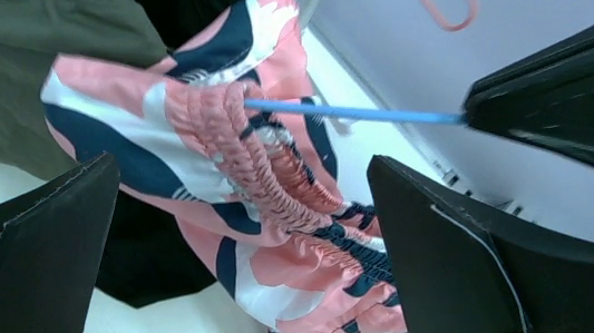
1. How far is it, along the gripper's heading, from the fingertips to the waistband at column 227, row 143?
~4 centimetres.
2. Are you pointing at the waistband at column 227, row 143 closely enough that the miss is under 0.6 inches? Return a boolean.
False
